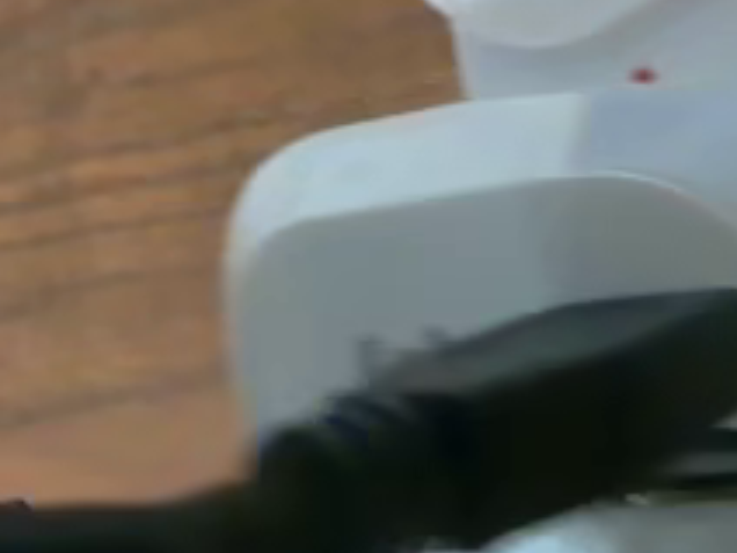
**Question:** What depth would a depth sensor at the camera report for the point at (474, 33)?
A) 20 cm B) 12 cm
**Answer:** B

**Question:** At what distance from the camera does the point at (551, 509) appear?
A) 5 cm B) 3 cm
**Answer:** A

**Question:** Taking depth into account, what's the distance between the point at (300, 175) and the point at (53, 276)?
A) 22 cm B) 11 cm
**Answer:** B

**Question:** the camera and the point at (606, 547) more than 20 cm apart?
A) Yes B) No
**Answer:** B

